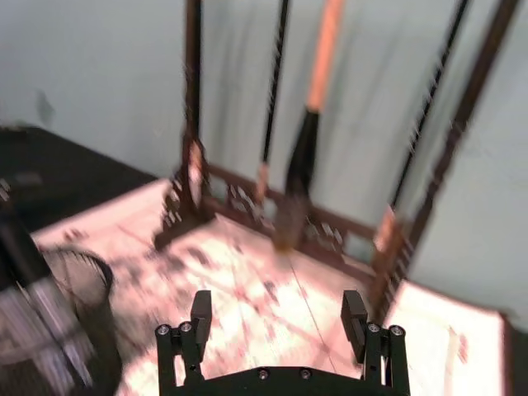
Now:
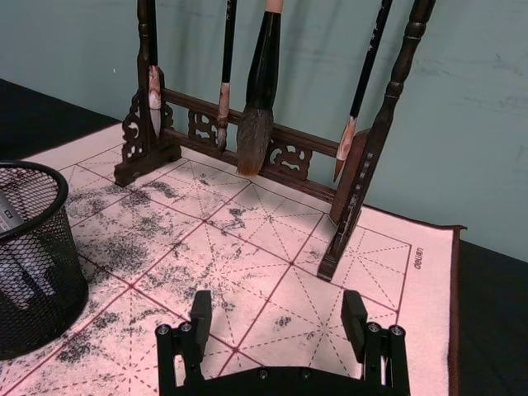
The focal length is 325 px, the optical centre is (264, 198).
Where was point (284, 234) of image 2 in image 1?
[318, 314]
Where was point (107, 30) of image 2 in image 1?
[154, 98]
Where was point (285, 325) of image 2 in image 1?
out of view
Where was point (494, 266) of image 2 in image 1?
out of view
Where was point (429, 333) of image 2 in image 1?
out of view
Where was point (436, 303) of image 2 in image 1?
out of view
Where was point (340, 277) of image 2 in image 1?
hidden
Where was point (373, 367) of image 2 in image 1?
on the gripper
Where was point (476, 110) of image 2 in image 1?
out of view
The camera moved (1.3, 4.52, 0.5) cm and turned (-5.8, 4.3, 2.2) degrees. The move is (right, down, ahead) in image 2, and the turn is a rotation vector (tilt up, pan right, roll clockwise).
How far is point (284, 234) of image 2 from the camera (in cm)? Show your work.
In image 1: (318, 314)
Lens distortion: small
Corrected for the turn = (318, 314) rotated by (5.8, -4.3, -2.2) degrees = (296, 276)
Parallax in y = 276 - 234 = 42 px
Pixels from centre = 276 - 198 = 78 px
Depth = (focal length * move down - pixels from centre * move ahead) / parallax = (325 * 4.52 - 78 * 0.5) / 42 = (1469 - 39) / 42 = 1430 / 42 = 34.0 cm
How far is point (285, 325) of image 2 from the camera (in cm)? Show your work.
In image 1: out of view, so can't triangulate
Estimated depth ≈ 25.2 cm
